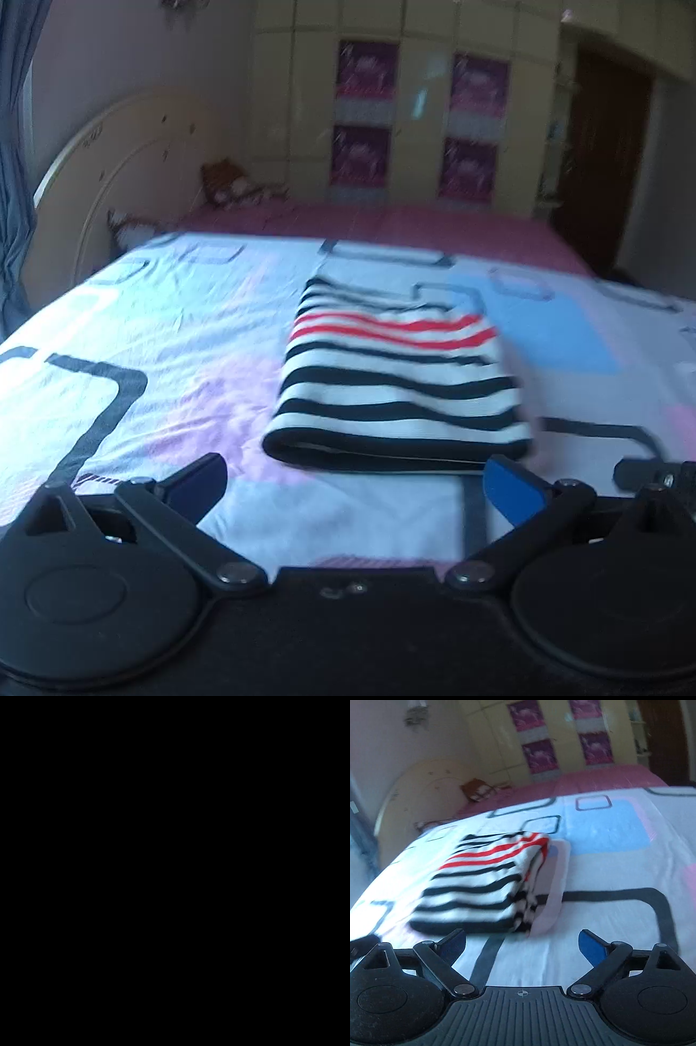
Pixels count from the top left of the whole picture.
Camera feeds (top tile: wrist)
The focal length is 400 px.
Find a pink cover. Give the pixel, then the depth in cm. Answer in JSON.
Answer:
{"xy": [394, 225], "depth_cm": 167.6}

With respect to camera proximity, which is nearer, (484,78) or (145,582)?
(145,582)

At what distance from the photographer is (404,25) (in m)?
1.83

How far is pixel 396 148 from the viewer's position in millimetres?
2314

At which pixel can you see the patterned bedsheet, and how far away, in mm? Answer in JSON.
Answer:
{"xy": [164, 332], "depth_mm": 436}

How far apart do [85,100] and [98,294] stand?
2.919 feet

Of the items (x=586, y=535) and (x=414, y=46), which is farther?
(x=414, y=46)

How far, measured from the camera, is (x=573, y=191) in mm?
2687

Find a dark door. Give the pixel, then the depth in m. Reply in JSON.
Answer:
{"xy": [607, 144], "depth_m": 2.425}

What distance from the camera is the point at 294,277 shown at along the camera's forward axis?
0.59 metres

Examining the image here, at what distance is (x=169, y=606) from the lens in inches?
1.83

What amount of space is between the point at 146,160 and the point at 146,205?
6.79 inches

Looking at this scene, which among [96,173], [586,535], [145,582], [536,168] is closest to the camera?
[145,582]

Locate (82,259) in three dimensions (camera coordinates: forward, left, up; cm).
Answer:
(96.3, 78.6, 26.8)

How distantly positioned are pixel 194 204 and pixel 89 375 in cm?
154.3

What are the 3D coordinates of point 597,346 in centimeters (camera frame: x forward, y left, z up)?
(48.7, -35.5, 0.5)

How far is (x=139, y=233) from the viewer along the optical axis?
3.593 feet

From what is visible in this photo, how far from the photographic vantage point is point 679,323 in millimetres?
601

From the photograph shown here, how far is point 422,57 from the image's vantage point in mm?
1950

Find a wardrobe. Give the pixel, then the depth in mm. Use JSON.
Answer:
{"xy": [414, 107], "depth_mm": 2154}

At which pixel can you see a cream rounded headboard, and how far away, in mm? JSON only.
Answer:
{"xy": [115, 177], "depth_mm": 1047}

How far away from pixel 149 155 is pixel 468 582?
157.8cm
